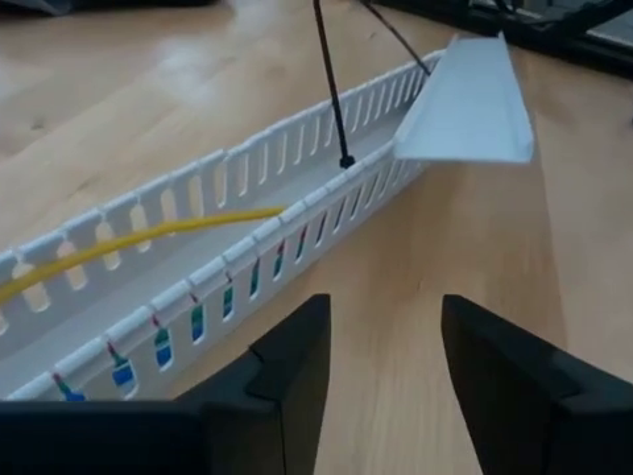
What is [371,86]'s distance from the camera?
0.861 feet

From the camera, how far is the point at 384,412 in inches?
6.48

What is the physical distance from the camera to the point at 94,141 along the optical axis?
0.26m

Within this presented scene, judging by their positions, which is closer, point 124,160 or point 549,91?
point 124,160

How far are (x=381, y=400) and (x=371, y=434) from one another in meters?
0.01

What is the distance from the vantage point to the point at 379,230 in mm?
239

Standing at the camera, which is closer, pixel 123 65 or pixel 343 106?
pixel 343 106

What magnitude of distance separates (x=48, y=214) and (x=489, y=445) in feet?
0.71

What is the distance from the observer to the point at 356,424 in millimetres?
160

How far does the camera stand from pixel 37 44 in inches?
13.02

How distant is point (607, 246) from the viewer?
0.26 metres

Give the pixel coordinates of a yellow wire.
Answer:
(100, 251)

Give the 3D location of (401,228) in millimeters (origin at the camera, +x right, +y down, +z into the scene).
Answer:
(49, -5, 242)

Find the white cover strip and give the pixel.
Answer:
(468, 98)

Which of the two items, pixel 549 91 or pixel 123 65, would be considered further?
pixel 549 91

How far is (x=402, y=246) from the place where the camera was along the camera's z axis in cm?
23.2

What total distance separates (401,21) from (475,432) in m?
0.52

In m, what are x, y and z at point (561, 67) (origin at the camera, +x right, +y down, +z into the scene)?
(0.290, -0.201, 0.482)

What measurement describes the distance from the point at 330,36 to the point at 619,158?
0.967 ft
